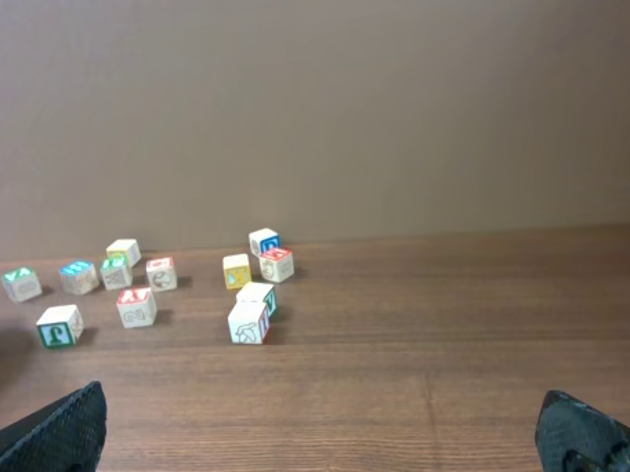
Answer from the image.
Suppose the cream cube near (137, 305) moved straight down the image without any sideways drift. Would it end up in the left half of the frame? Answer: yes
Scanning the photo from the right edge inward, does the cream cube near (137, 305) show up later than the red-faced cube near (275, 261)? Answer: yes
